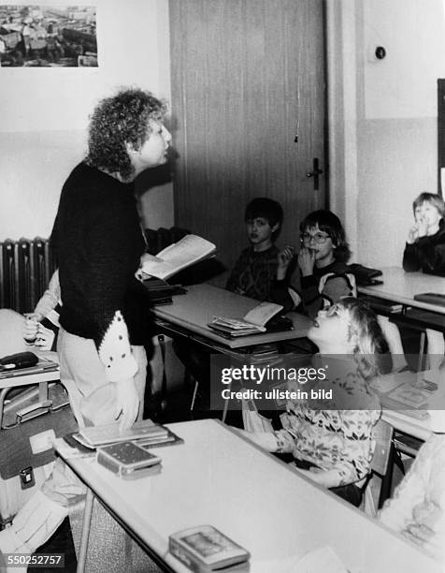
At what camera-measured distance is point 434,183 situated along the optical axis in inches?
173

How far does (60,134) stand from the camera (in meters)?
4.79

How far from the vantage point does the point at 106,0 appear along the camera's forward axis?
15.5 ft

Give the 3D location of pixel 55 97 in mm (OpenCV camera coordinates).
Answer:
(-1037, -1171, 4738)

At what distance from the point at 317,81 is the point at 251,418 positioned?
2974 millimetres

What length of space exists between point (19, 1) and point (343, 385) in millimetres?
3395

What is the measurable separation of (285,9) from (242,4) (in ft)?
0.94

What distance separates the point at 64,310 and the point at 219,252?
10.3 ft

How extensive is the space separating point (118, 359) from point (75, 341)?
20 cm

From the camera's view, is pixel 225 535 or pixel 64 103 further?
pixel 64 103

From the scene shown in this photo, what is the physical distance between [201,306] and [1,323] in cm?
90

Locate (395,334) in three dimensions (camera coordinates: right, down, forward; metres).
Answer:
(0.84, 0.23, 3.67)

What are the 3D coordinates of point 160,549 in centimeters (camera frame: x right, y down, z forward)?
(-11, 46, 134)

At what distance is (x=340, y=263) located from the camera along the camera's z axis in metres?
3.49

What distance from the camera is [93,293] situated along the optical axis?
2.06 meters

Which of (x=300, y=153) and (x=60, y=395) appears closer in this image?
(x=60, y=395)

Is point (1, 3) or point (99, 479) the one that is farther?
point (1, 3)

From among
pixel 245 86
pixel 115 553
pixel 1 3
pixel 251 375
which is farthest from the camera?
pixel 245 86

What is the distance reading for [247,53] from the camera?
5.12 metres

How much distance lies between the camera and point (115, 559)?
2.02m

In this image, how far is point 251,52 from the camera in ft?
16.8

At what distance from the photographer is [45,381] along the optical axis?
2660mm

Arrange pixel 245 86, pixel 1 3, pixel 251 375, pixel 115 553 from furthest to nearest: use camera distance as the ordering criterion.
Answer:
pixel 245 86, pixel 1 3, pixel 251 375, pixel 115 553
